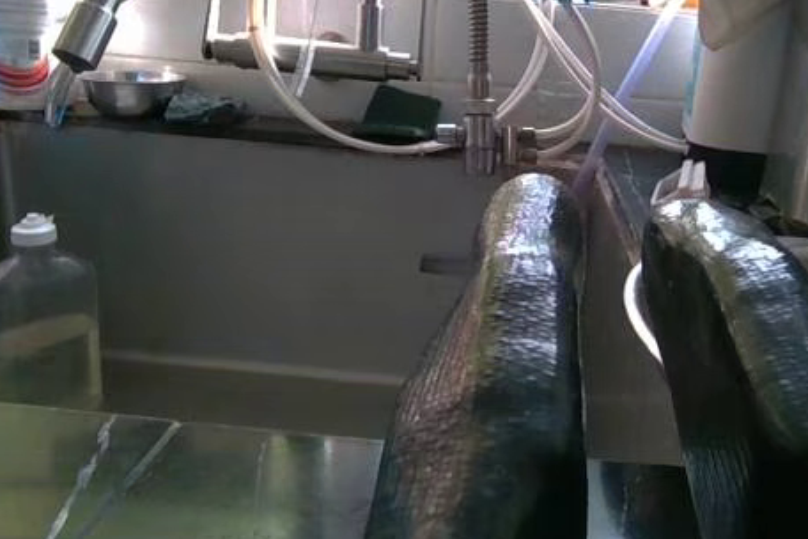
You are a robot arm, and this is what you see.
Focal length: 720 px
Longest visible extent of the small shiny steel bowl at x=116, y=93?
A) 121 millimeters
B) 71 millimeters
B)
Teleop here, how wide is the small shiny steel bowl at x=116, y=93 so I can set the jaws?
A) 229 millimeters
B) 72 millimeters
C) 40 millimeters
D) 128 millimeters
C)
